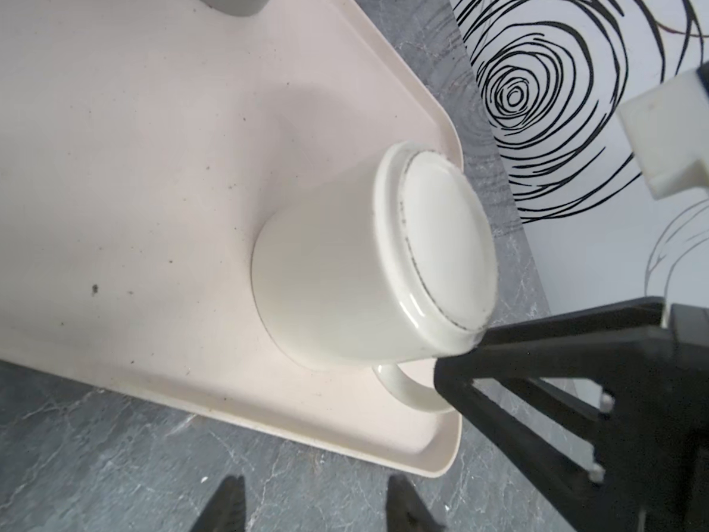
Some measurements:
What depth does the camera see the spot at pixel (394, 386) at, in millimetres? I'd say 218 millimetres.
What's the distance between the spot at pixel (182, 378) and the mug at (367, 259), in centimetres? Somewhere around 8.3 centimetres.
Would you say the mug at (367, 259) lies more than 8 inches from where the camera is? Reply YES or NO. NO.
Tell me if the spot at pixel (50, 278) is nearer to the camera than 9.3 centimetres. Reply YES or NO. NO.
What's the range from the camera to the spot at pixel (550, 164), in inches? Around 20.0 inches.
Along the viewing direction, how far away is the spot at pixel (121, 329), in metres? The spot at pixel (121, 329) sits about 0.136 metres away.
